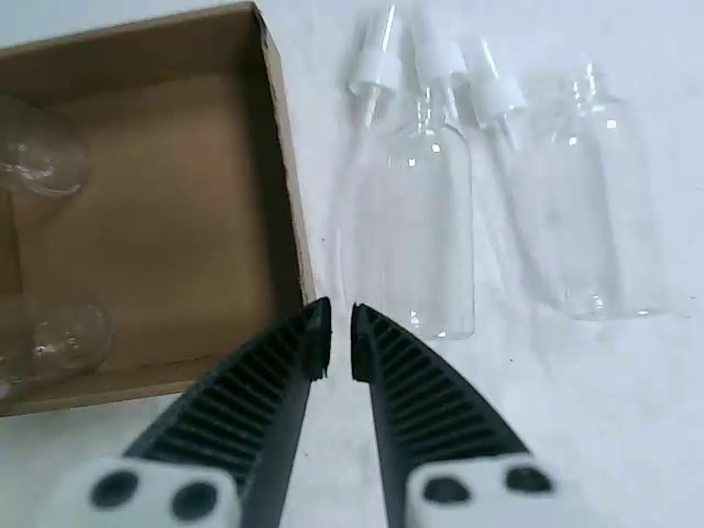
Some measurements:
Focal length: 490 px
How far into the scene is the surface at (424, 319), counting from the camera, in cm?
25.8
How far does the camera sit from the surface at (314, 207), in cm?
26.2
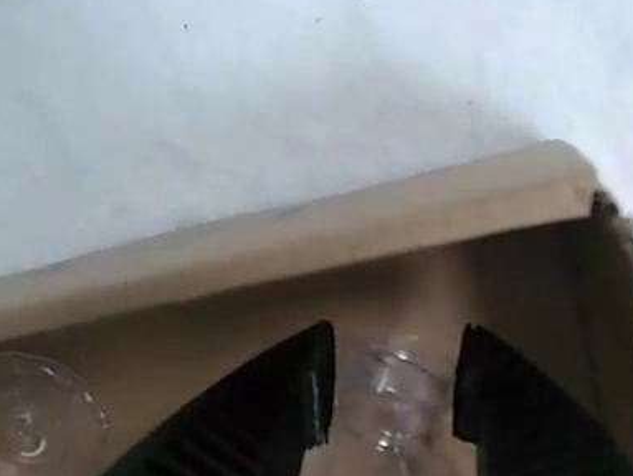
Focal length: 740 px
How far into the scene is the surface at (108, 392), counting from the camera, in cm?
17.7
How far does the camera sit from the surface at (584, 9), in cm?
12.9
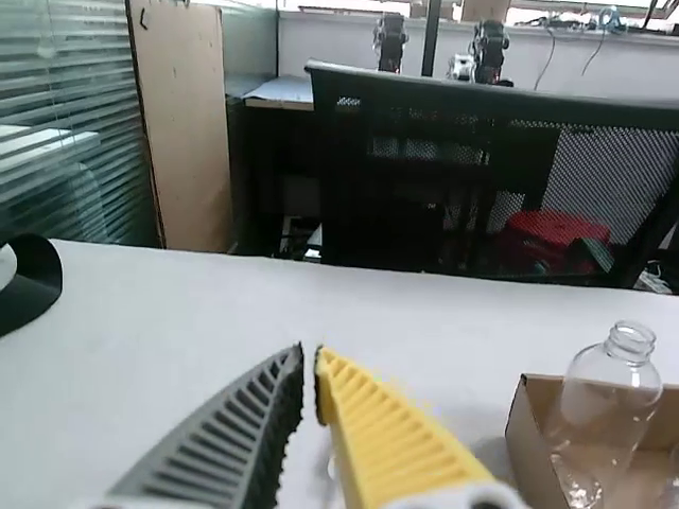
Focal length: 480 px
How far into the scene is the surface at (493, 379), counting from the camera, in cm?
40.3
How far does the camera sit from the surface at (643, 227), in cm?
78.8
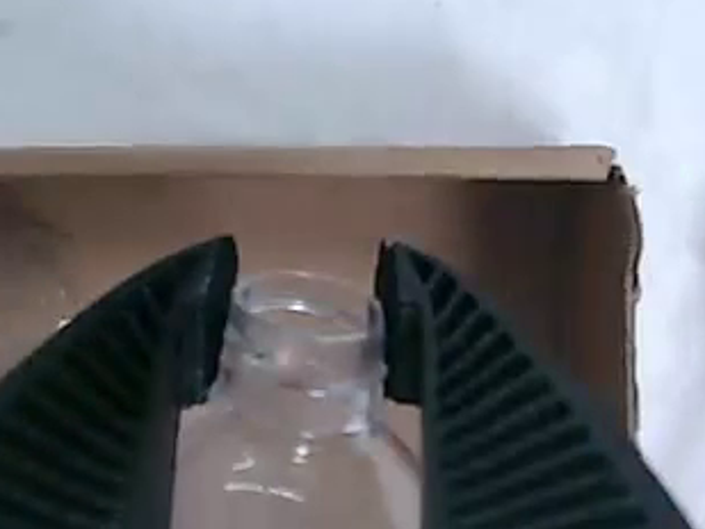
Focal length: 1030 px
How far into the scene is the surface at (493, 350), counting from the camera, in cm?
11.8
How far does the camera sit from the surface at (213, 322), in cm?
12.9
